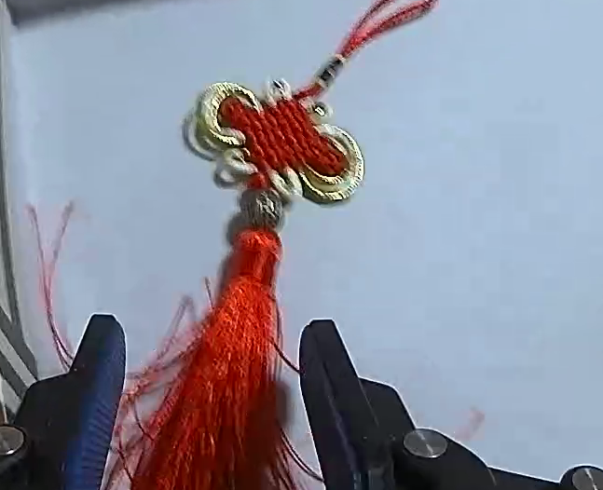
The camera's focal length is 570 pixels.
Taking depth into account, what's the distance between pixel [80, 167] and pixel [527, 211] in millimetres?
=> Around 137 millimetres.
Taking depth into account, what's the distance between pixel [134, 228] and pixel [160, 415] in millimetres?
=> Around 50 millimetres.
Taking depth into account, what's the distance between pixel [162, 473] and pixel [63, 245] in millimetres?
=> Around 64 millimetres.
How far away from the viewer does pixel [162, 473] sit in millimetres?
=> Around 117 millimetres.
